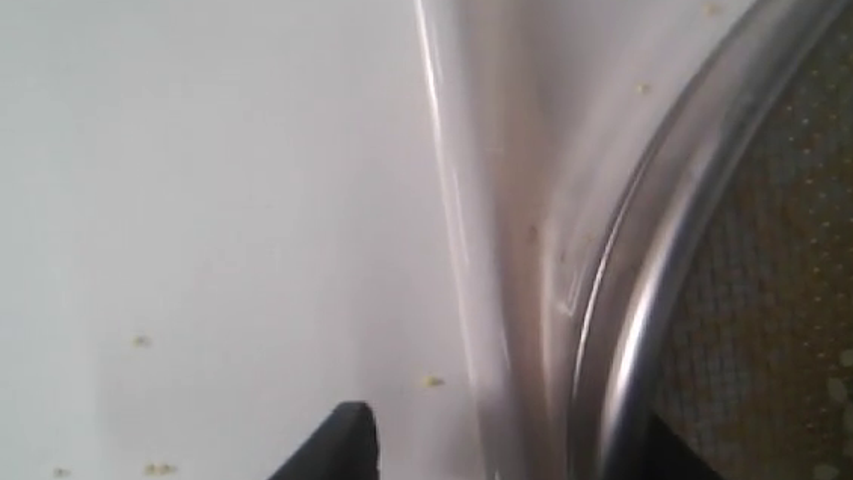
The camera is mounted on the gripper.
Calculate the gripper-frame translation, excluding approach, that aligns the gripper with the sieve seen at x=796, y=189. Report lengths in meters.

right: 0.05, up: 0.04

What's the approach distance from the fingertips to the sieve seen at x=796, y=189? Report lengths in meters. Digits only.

0.02

